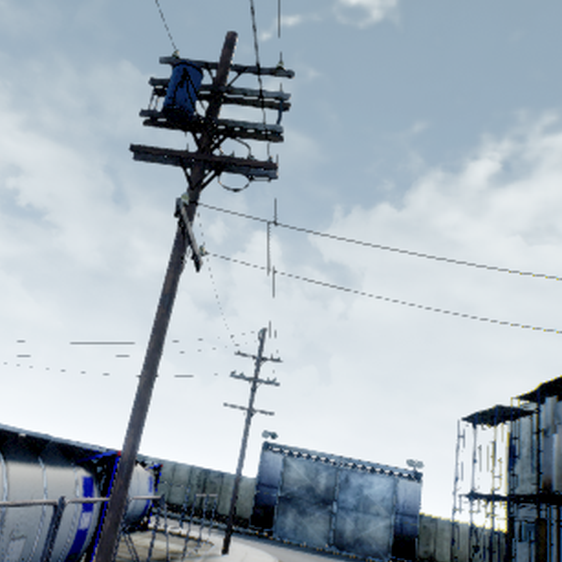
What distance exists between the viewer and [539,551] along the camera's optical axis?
23288 mm

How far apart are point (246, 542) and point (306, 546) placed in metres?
8.31

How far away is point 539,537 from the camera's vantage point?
23.5 metres

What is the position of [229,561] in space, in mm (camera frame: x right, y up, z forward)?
(-2158, -10960, 23268)

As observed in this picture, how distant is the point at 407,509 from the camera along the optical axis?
42.7 metres

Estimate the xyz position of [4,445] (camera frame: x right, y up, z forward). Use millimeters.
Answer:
(-4195, -2471, 8555)

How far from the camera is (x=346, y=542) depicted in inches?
1652

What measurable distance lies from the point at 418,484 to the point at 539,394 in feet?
67.3

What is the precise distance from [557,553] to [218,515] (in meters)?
23.6

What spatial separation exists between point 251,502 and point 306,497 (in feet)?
13.0

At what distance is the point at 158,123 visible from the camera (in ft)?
31.1

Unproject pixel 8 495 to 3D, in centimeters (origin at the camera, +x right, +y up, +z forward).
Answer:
(-392, -304, 813)

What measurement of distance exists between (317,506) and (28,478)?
3679 cm

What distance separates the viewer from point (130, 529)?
26.0 metres

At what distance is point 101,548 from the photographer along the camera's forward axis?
283 inches

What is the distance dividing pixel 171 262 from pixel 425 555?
40.2m

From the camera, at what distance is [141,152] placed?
9054 millimetres

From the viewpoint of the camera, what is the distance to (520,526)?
32.8 meters
